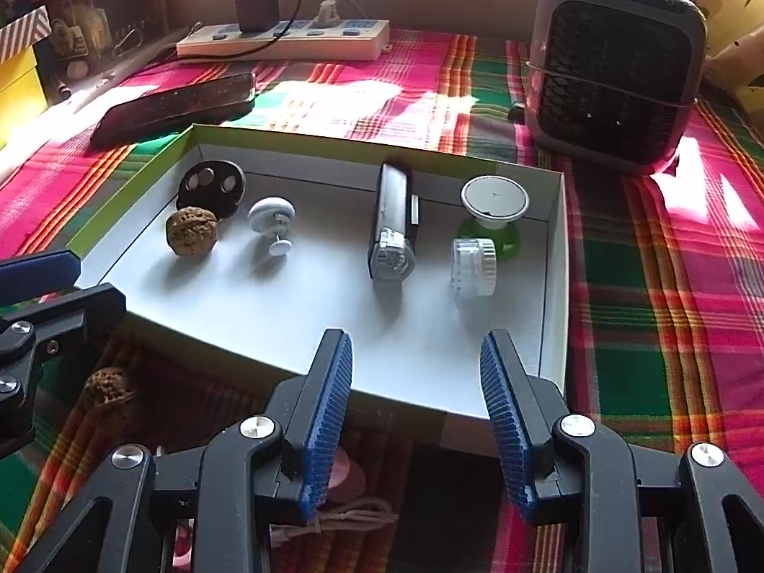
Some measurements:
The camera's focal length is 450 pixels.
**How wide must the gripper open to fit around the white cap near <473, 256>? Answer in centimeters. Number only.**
2.0

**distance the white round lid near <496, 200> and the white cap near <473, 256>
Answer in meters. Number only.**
0.035

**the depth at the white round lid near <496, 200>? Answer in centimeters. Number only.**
21.5

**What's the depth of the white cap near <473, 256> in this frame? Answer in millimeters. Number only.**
198

